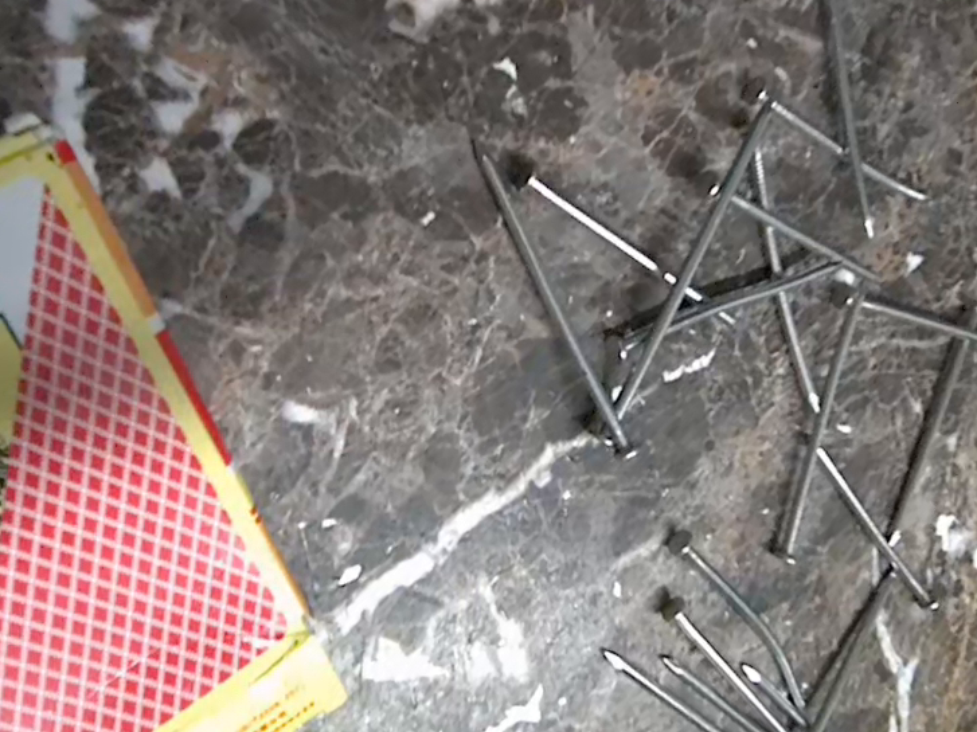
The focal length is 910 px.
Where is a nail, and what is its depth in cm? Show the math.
Position in the image: (492, 177)
Endpoints: (470, 140), (626, 454)
Apparent size = √((626 − 470)² + (454 − 140)²) = 351 px
Real size ≈ 7.6 cm
Distance from the camera = focal length × real size / apparent size = 910 × 7.6 / 351 = 19.7 cm
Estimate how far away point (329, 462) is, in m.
0.184
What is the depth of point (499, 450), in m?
0.204
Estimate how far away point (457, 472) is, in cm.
19.9
